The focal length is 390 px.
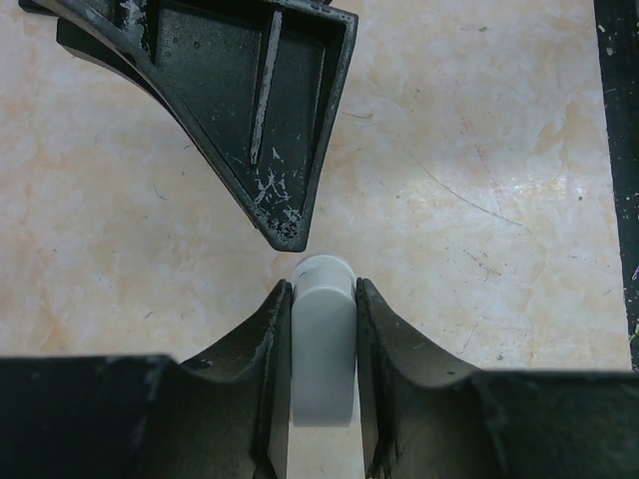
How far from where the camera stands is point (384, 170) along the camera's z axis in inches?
12.26

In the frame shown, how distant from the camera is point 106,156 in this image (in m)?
0.352

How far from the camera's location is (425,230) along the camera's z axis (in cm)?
29.9

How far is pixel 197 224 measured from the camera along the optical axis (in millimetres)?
327

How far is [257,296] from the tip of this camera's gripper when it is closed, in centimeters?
17.1

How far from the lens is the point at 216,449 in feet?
0.179

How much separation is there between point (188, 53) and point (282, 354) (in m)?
0.093

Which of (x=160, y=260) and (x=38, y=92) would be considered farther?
(x=38, y=92)

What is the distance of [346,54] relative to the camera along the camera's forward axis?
120 mm

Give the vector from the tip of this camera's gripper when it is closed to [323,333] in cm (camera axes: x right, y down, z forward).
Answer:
(-0.1, 1.1, -2.3)

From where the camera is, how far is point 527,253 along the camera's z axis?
0.285m

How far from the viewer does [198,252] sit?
32.3 cm

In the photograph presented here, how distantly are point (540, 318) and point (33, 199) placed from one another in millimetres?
441

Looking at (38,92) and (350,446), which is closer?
(350,446)

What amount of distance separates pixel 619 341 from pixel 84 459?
32.8 cm

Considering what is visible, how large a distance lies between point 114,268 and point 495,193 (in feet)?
1.043

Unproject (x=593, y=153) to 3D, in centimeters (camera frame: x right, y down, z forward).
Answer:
(20.2, -6.5, 29.0)

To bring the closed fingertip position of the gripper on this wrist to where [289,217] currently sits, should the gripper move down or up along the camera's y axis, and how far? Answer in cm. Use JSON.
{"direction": "up", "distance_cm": 2.7}

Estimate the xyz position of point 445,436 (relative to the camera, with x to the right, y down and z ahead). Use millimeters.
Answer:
(14, 22, 44)

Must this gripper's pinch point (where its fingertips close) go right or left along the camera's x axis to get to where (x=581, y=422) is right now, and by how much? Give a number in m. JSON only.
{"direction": "right", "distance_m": 0.020}

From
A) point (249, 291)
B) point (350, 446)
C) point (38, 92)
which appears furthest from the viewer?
point (38, 92)

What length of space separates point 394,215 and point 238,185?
0.638 feet

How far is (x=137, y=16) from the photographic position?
105mm

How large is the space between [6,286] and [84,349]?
9.9cm

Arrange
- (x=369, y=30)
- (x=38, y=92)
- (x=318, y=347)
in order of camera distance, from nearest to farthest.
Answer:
1. (x=318, y=347)
2. (x=369, y=30)
3. (x=38, y=92)

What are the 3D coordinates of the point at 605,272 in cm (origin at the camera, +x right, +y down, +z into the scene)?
(20.0, 2.3, 27.5)

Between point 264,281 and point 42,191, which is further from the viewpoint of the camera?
point 42,191
